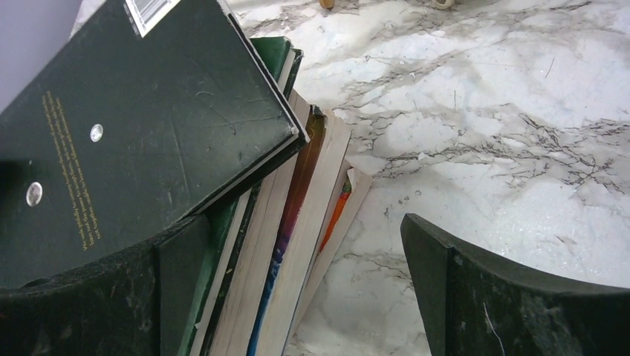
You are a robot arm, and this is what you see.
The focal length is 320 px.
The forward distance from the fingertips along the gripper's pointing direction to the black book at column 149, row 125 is 0.044 metres.
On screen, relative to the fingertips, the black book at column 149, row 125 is higher.
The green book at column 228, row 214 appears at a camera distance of 0.152 metres.
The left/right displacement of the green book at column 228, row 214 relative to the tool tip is 0.035 metres to the left.
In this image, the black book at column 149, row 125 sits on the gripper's left.
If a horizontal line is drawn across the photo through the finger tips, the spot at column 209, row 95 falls above it.
